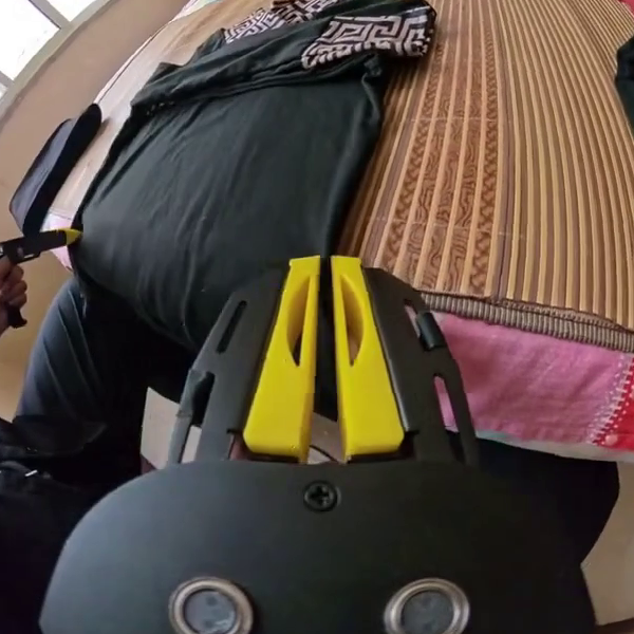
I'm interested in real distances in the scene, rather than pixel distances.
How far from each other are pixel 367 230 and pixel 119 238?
0.962 ft

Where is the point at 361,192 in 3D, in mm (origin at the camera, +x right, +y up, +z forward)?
(33, 90, 203)

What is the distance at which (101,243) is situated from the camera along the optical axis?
1.058ft

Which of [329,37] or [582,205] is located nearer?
[582,205]

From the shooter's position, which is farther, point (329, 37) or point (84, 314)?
point (84, 314)

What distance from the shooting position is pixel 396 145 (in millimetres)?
201

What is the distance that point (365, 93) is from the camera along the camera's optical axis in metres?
0.218

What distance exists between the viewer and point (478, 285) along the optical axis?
15.7cm

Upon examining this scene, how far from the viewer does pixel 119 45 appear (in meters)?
0.936

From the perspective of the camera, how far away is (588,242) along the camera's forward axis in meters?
0.134

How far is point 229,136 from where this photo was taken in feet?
0.872

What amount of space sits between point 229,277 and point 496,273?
18.4 centimetres

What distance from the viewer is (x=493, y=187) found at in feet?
0.540

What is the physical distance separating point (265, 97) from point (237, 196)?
137mm

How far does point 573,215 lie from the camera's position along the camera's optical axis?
141 millimetres

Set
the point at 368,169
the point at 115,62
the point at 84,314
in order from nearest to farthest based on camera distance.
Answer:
the point at 368,169 < the point at 84,314 < the point at 115,62

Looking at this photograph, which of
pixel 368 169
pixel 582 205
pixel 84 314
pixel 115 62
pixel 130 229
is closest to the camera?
pixel 582 205

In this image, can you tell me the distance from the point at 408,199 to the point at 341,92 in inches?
5.61

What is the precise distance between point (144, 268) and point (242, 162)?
0.478ft

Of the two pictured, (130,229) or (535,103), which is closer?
(535,103)

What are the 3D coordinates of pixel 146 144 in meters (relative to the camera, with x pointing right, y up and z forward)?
(-0.260, 0.247, 0.351)

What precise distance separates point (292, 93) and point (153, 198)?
19.5cm

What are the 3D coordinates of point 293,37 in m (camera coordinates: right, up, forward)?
(-0.031, 0.333, 0.256)
